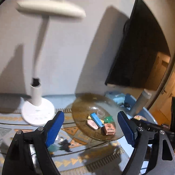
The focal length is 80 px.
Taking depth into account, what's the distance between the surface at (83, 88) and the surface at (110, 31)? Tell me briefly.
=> roughly 0.348 m
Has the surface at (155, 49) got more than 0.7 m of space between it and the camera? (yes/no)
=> no
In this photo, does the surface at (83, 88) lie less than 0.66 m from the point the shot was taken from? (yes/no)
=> yes
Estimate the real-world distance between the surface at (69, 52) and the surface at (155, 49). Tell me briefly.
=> About 0.584 m, straight-line.
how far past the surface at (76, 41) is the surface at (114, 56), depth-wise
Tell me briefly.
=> Around 0.115 m deeper.
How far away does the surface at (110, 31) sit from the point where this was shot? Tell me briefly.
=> Somewhere near 0.333 m.
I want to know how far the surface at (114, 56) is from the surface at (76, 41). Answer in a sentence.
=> The distance is about 0.229 m.
